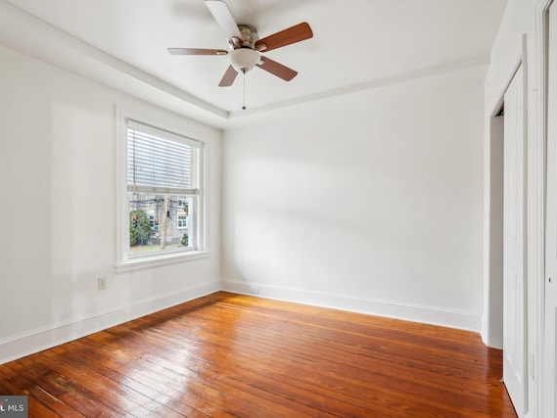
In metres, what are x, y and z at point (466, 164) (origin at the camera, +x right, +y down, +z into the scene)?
(1.91, -0.45, 3.08)

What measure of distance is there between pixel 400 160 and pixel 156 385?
315 centimetres

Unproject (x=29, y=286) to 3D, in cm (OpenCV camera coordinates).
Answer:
(-208, 65, 246)

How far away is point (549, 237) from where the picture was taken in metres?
1.24

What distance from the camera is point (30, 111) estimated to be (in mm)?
2489

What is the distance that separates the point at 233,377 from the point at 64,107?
2.77 metres

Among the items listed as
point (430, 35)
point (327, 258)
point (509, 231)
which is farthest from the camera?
point (327, 258)

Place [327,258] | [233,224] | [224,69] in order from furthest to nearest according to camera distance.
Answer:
1. [233,224]
2. [327,258]
3. [224,69]

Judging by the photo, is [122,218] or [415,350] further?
[122,218]

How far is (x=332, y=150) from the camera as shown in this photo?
379 cm

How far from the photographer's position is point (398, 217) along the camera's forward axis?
341 centimetres

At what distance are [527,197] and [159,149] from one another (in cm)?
361

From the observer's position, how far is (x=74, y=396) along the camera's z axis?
190 cm

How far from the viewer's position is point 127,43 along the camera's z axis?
2435 millimetres

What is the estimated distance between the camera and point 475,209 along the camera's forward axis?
3048 millimetres

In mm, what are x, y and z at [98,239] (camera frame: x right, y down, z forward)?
(-1822, 306, 2991)

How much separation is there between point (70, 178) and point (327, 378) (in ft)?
9.23

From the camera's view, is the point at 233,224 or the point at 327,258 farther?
the point at 233,224

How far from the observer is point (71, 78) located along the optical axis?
276cm

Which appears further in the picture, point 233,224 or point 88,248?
point 233,224

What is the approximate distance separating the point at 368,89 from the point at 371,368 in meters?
2.63

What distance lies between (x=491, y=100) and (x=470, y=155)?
28.5 inches

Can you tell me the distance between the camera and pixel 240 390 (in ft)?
6.61
